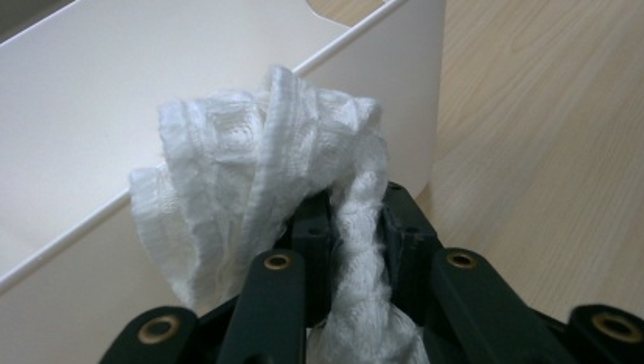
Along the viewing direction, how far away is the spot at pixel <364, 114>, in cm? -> approx. 8.7 cm
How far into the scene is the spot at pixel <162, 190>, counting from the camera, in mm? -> approx. 77 mm
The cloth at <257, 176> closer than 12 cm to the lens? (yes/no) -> yes
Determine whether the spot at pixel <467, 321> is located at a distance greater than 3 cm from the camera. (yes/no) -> yes
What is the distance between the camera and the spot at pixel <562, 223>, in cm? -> approx. 19.6 cm
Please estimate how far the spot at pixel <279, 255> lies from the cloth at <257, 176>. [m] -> approx. 0.019 m
